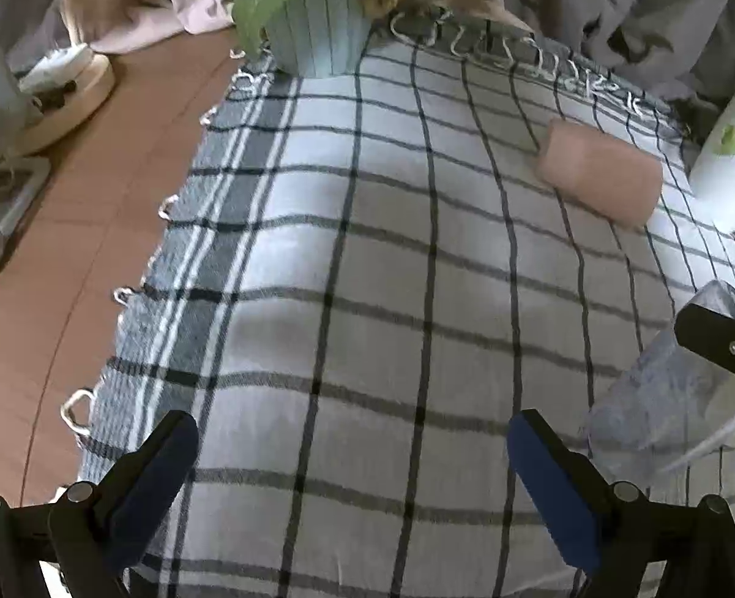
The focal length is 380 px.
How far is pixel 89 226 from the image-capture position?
233 mm

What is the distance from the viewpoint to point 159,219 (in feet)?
0.79

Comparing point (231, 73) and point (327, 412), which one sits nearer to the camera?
point (327, 412)

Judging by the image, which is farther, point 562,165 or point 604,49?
point 604,49

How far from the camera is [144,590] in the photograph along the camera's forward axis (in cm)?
13.1

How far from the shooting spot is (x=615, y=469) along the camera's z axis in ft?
0.62

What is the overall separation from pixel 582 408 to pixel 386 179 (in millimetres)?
213

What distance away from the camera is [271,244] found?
232 mm

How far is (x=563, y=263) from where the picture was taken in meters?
0.26

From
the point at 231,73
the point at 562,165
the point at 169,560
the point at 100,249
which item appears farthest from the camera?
the point at 231,73

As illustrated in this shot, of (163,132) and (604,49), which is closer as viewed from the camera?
(163,132)

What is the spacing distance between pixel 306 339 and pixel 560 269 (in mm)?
190

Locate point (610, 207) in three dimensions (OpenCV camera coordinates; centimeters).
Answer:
(20.7, -7.8, 26.4)

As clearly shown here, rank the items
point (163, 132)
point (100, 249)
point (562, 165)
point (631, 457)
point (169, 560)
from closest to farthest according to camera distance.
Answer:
point (169, 560) < point (631, 457) < point (100, 249) < point (562, 165) < point (163, 132)

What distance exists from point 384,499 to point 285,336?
10.5cm

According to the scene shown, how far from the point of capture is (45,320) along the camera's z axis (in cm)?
19.6

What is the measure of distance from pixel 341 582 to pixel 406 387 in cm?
11.4

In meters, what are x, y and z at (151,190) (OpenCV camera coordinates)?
(-0.170, -0.086, 0.252)

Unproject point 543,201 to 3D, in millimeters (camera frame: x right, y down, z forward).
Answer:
(148, -82, 283)

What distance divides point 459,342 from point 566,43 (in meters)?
0.45

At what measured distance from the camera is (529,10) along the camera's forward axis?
0.37 meters

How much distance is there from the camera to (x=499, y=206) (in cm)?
27.3

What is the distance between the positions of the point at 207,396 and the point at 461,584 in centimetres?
17.5
